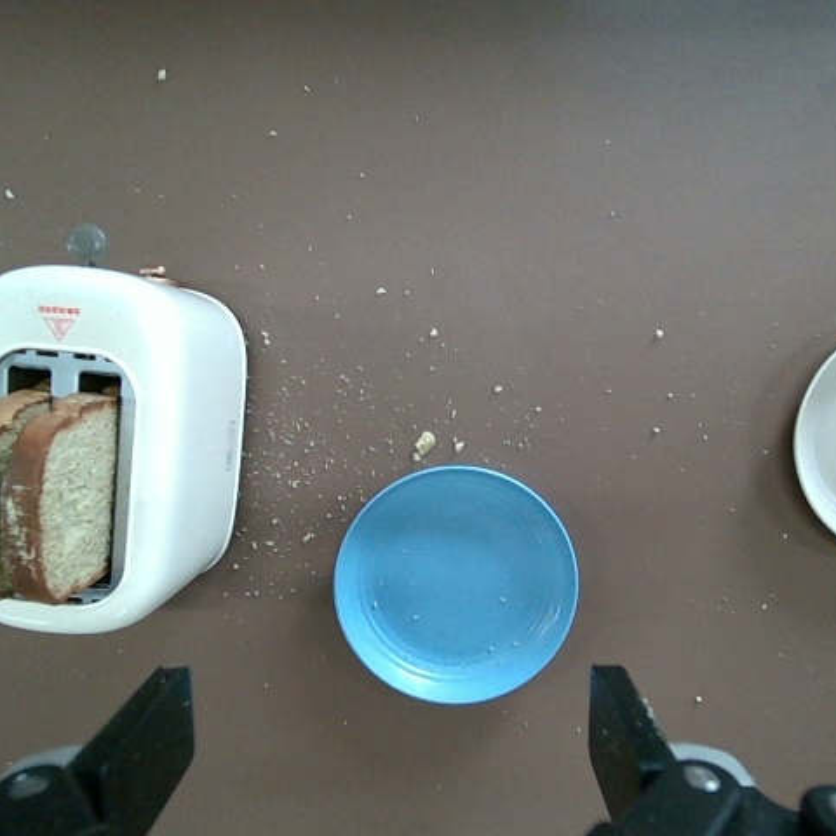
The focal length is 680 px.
> Would the toaster survive a crop that discards the left half of the image?
no
> Suppose another picture is butted against this photo's right edge. Is the toaster nearer that shared border than the opposite edge?
no
